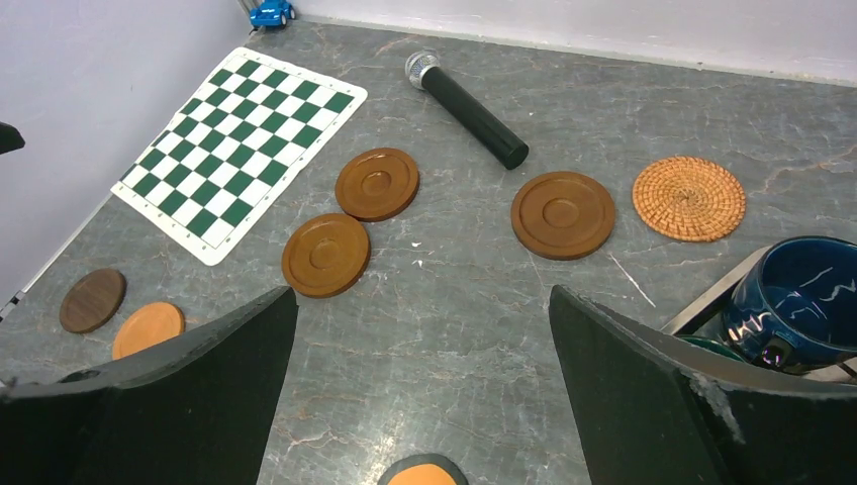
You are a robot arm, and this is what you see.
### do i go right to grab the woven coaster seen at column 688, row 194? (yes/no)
Yes.

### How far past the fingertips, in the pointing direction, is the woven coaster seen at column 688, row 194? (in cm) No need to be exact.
25 centimetres.

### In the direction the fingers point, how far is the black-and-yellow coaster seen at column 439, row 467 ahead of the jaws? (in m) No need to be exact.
0.01 metres.

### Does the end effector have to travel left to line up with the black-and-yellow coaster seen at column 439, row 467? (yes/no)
No.

